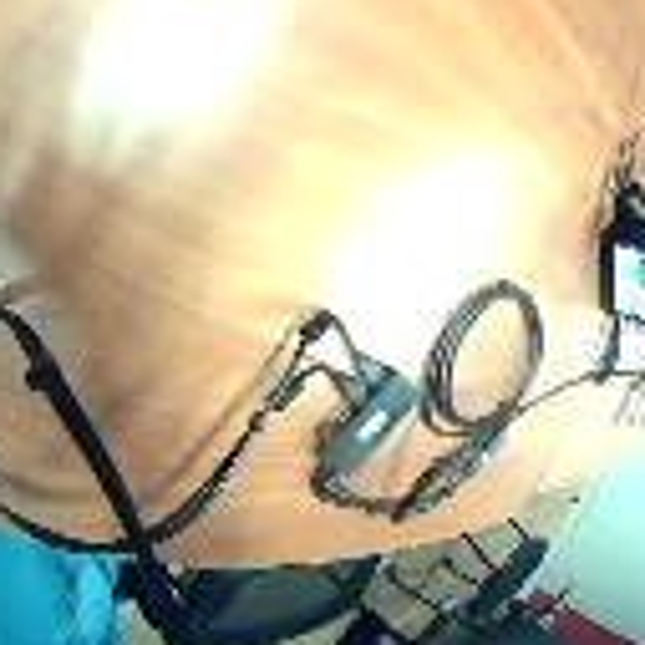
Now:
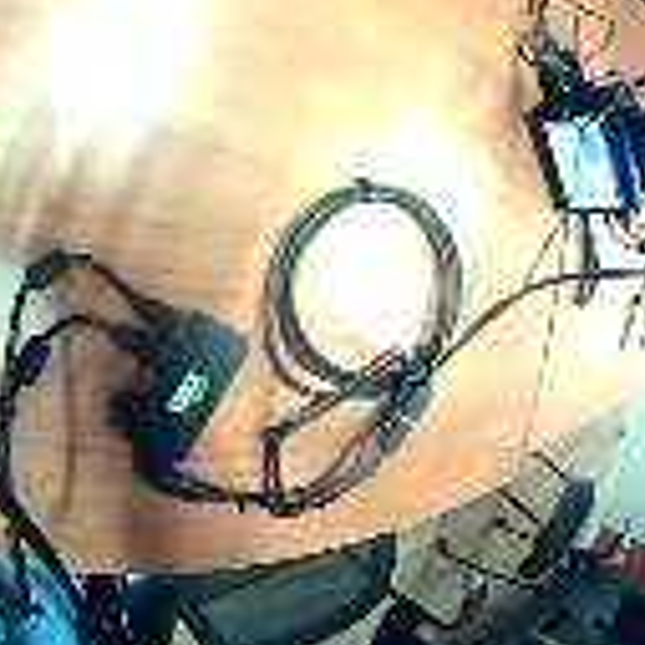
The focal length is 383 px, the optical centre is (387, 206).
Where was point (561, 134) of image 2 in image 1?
[625, 257]
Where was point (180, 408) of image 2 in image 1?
[363, 437]
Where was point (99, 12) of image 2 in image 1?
[369, 128]
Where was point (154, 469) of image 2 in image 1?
[321, 477]
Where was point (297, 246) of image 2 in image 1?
[463, 327]
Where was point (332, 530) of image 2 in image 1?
[406, 536]
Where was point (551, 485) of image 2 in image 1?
[508, 537]
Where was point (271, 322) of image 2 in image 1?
[431, 381]
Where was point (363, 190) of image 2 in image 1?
[503, 289]
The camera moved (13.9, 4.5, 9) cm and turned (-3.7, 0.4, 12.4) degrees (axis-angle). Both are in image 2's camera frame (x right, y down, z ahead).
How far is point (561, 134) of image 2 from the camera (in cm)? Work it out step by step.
Same point in image 1: (625, 257)
Lens distortion: too large to triangulate
Estimated depth ~ 37.7 cm
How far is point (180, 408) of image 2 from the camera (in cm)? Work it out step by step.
Same point in image 1: (363, 437)
Lens distortion: too large to triangulate
Estimated depth ~ 18.8 cm
